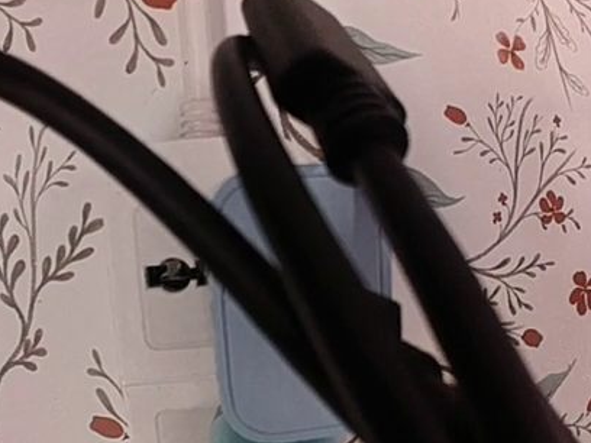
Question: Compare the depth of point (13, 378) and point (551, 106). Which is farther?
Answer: Point (551, 106).

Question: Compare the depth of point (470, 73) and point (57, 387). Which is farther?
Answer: Point (470, 73).

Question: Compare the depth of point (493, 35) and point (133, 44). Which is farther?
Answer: Point (493, 35).

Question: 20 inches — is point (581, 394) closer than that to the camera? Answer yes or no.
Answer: Yes.

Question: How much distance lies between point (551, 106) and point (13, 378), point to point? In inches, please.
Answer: 8 inches.

